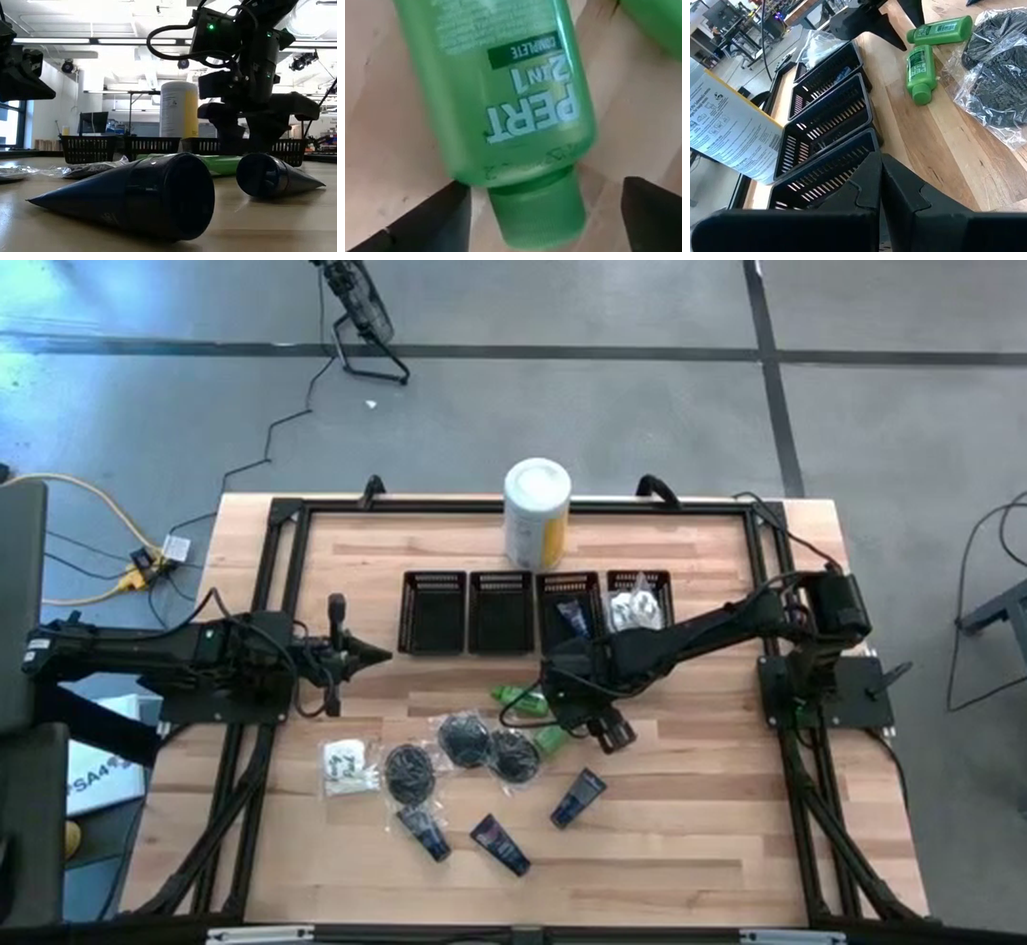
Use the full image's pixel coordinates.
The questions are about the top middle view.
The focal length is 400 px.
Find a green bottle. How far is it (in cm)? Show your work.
Pixel: (483, 38)
Edge pixels: (421, 85), (576, 43)
Size in pixels = sqrt((576 - 421)^2 + (85 - 43)^2) = 161 px
Physical size: about 3.6 cm
Depth = focal length * physical size / size in pixels = 400 * 3.6 / 161 = 8.9 cm
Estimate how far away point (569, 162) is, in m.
0.093
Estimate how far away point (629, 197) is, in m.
0.101
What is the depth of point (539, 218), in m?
0.095
